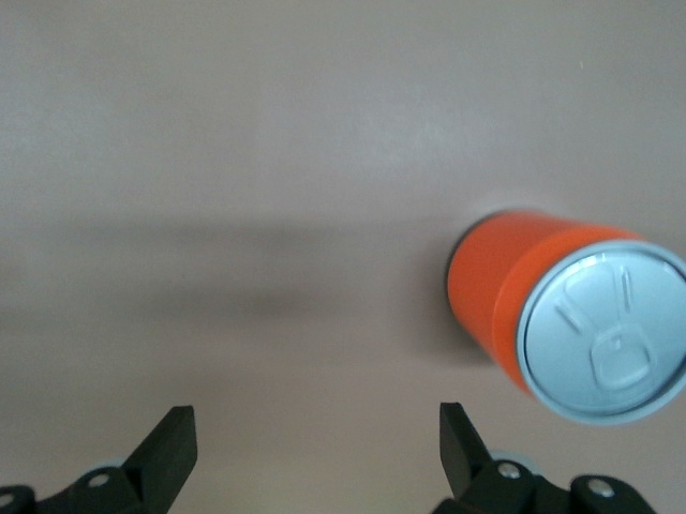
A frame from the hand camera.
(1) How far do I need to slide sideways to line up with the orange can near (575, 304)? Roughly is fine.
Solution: 21cm to the right
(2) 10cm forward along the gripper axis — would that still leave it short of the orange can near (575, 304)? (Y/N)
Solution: Y
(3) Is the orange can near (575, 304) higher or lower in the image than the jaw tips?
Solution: higher
